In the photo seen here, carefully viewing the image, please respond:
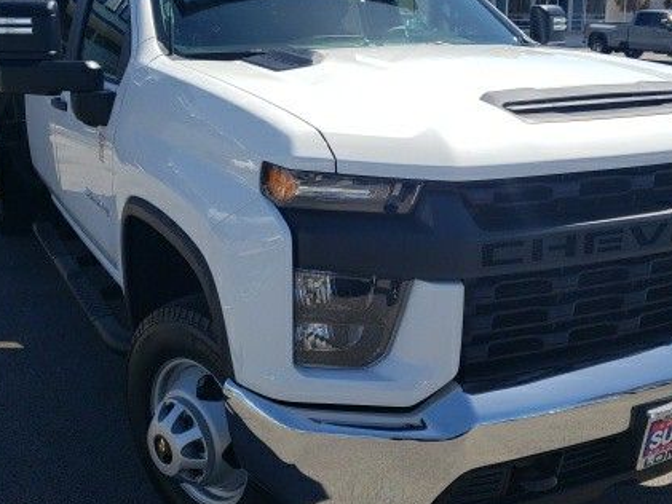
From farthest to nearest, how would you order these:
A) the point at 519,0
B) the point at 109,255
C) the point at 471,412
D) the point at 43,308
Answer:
the point at 519,0
the point at 43,308
the point at 109,255
the point at 471,412

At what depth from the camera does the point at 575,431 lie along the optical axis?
2.17 metres

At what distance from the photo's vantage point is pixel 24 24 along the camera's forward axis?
2.97m

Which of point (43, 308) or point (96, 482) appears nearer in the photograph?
point (96, 482)

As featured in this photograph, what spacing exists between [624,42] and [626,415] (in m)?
30.9

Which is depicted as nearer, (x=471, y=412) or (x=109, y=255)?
(x=471, y=412)

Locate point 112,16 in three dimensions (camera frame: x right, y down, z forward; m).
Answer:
(-0.95, -1.01, 3.64)

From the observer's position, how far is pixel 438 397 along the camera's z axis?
6.87 feet

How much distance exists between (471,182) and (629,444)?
34.4 inches

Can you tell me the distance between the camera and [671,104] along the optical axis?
2.49 meters

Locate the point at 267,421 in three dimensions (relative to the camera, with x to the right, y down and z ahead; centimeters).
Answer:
(-17, 43, 215)

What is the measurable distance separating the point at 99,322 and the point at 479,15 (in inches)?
92.0

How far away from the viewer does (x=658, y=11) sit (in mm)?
29333

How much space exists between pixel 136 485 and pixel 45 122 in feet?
7.45

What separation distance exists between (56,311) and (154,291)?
2.22 m

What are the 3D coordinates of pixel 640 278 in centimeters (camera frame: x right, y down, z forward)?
(85, 7, 234)

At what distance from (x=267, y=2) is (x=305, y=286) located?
1.79 meters

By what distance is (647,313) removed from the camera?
95.1 inches

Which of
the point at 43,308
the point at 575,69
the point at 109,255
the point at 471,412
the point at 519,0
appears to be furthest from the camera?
the point at 519,0

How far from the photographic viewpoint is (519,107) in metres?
2.28

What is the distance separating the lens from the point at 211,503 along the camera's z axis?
109 inches

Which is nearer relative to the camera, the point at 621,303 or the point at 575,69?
the point at 621,303

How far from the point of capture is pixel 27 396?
13.2 ft
